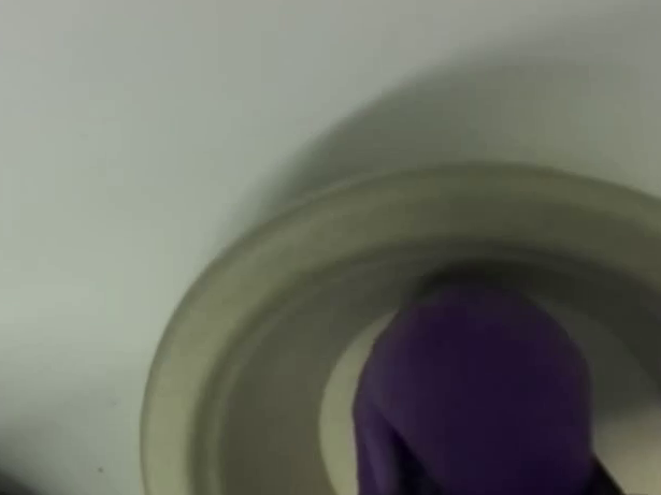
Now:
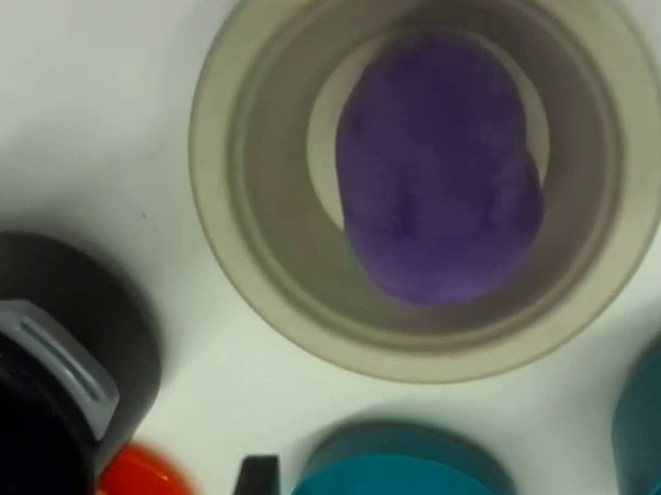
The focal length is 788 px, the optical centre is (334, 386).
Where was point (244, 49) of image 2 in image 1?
[221, 324]
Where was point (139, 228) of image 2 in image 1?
[94, 482]
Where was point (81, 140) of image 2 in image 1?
[25, 372]
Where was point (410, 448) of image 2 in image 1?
out of view
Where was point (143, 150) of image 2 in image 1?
[103, 394]
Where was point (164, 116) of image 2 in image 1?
[132, 358]
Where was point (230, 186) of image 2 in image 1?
[196, 485]
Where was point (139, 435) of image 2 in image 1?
out of view
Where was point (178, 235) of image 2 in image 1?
out of view
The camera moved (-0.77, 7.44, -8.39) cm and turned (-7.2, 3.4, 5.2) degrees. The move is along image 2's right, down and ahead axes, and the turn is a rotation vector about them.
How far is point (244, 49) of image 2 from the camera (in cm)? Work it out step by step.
Match in image 1: (221, 324)
Lens distortion: small
With the camera's turn undone = (221, 324) rotated by (7.2, -3.4, -5.2) degrees = (161, 235)
Disparity in y = 235 - 49 = 186 px
Pixels from centre = 235 - 386 = -151 px
Depth = (focal length * move down - pixels from centre * move ahead) / disparity = (788 * 7.44 - (-151) * (-8.39)) / 186 = (5862.72 - 1266.89) / 186 = 4595.83 / 186 = 24.7 cm
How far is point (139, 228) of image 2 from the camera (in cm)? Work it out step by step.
Match in image 1: (94, 482)
Lens distortion: small
With the camera's turn undone = (94, 482) rotated by (7.2, -3.4, -5.2) degrees = (50, 407)
Disparity in y = 407 - 228 = 179 px
Pixels from centre = 407 - 386 = 21 px
Depth = (focal length * move down - pixels from centre * move ahead) / disparity = (788 * 7.44 - 21 * (-8.39)) / 179 = (5862.72 - (-176.19)) / 179 = 6038.91 / 179 = 33.7 cm
